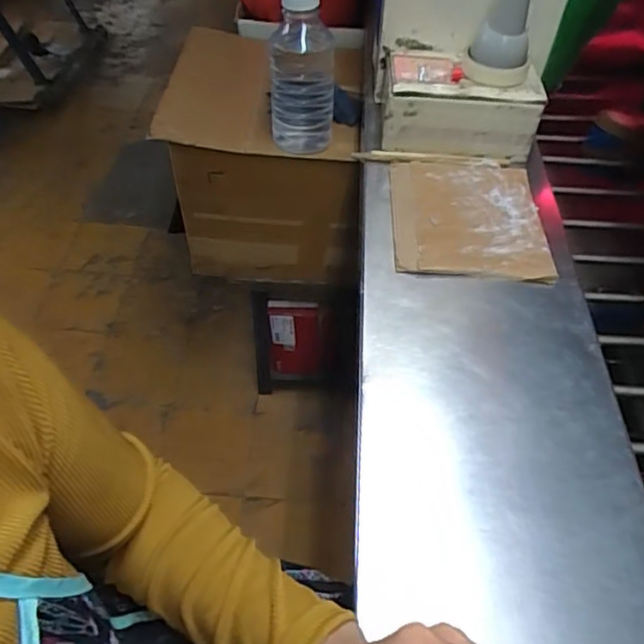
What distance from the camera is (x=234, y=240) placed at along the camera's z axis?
106.2 centimetres

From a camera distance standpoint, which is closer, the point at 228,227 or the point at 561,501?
the point at 561,501

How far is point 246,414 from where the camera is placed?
4.659ft

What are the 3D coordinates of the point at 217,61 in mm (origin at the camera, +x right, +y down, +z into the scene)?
(-185, -463, 1036)

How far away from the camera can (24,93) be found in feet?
7.497

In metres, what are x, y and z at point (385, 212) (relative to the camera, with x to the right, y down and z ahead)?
(0.077, -0.132, 0.704)

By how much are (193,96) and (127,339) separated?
83.6 centimetres

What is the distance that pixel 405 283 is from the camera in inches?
24.57

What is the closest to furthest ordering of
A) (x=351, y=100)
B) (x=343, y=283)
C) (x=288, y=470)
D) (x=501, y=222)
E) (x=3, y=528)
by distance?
1. (x=3, y=528)
2. (x=501, y=222)
3. (x=351, y=100)
4. (x=343, y=283)
5. (x=288, y=470)

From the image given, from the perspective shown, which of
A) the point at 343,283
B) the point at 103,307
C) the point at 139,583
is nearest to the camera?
the point at 139,583

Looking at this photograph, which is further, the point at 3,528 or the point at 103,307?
the point at 103,307

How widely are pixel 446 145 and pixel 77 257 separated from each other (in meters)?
1.339

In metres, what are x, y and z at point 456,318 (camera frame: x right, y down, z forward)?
(0.136, -0.003, 0.591)

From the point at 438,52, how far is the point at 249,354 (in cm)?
94.8

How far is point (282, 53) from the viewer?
804 millimetres

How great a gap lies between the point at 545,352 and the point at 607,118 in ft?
1.523

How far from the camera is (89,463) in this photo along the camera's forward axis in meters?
0.314

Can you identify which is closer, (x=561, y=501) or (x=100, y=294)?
(x=561, y=501)

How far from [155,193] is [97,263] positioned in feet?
1.267

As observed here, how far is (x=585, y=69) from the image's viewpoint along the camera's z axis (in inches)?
39.56

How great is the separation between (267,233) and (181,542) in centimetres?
72.3

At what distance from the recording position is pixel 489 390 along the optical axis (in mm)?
535

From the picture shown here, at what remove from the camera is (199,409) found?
142.6 cm
